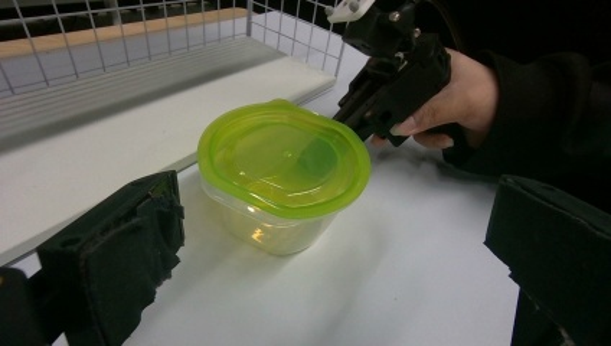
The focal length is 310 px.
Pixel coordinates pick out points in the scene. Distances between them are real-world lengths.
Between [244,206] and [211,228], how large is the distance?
0.225ft

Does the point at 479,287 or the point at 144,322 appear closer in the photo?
the point at 144,322

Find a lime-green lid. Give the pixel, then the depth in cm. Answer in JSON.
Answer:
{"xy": [284, 169], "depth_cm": 21.0}

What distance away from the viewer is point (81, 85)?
288mm

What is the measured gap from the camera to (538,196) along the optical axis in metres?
0.072

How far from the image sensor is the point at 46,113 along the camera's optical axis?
0.253 m

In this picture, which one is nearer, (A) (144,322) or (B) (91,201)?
(A) (144,322)

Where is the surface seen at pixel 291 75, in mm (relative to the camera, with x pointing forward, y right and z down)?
(378, -17, -118)

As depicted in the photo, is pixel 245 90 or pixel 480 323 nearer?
pixel 480 323

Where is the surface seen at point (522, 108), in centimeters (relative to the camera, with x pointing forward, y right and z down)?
(24.9, 17.4, -5.2)

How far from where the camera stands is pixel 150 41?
0.403 m

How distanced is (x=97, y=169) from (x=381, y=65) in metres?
0.224

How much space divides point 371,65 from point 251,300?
20.1 cm

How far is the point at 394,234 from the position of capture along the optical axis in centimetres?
24.1

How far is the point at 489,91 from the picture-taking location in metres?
0.250

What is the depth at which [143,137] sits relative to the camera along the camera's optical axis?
9.91 inches

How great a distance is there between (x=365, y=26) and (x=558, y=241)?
19.0cm

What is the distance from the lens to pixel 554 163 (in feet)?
0.876
